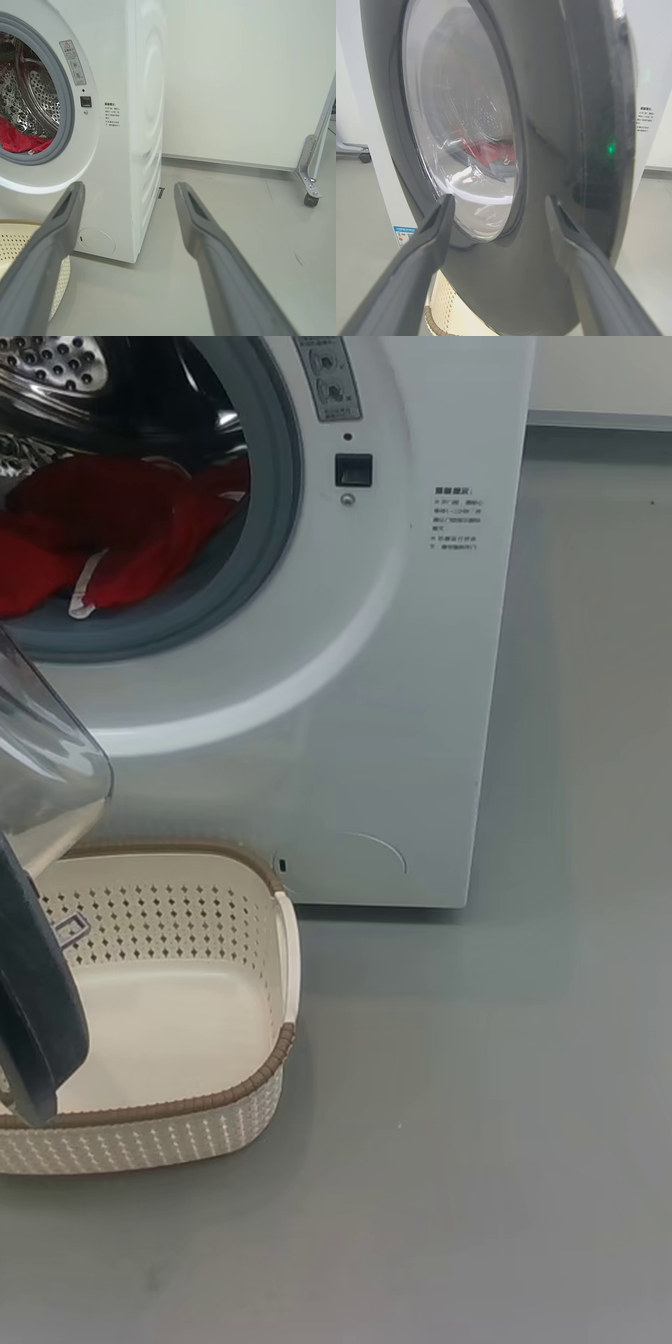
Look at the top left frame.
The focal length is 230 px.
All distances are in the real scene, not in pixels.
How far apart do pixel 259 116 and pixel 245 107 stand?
0.225 feet

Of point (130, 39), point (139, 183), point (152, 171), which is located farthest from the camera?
point (152, 171)

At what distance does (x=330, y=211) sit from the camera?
3.182 feet

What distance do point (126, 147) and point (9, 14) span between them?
321 mm

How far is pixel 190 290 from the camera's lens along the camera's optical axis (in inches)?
23.82

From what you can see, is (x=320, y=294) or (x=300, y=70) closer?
(x=320, y=294)

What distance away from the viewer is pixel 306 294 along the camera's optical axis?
636mm

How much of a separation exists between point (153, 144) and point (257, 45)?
524 mm

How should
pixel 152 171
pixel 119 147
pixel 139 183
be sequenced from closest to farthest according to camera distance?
pixel 119 147 < pixel 139 183 < pixel 152 171

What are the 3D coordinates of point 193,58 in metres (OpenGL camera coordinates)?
(0.087, 0.402, -0.914)

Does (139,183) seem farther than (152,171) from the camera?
No

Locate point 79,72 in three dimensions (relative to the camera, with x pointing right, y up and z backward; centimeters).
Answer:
(-16.4, 17.9, -41.9)

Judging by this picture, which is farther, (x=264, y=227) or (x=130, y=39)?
(x=264, y=227)

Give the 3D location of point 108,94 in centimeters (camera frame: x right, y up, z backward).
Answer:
(-10.7, 13.4, -41.5)

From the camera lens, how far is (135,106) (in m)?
0.452

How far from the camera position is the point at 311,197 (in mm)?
964

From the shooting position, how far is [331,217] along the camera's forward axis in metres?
0.934

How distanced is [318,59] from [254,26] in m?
0.240

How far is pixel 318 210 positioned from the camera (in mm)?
970

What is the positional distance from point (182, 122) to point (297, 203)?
551 millimetres

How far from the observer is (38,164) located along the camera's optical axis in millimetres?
521

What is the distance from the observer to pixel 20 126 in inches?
24.01

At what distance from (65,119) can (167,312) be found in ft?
1.657
